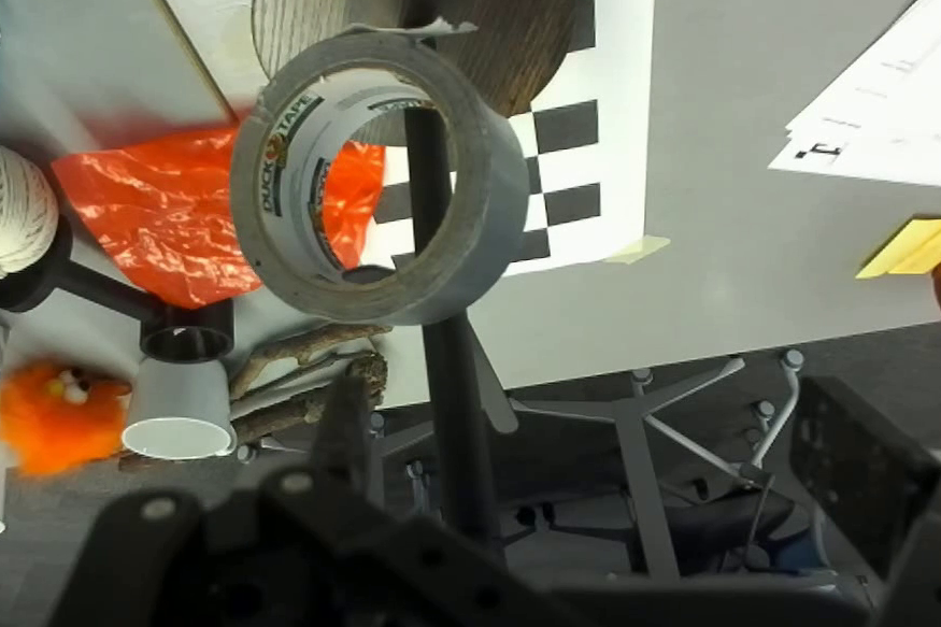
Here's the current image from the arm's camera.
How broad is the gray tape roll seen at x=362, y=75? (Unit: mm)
108 millimeters.
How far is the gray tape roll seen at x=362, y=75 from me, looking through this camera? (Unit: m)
0.284 meters.
